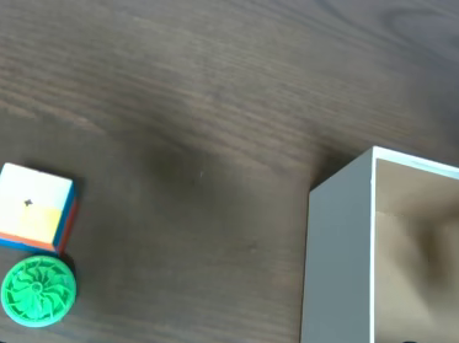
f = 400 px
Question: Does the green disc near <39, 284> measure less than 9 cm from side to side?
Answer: yep

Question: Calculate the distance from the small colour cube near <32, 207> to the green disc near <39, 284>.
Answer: about 5.6 cm

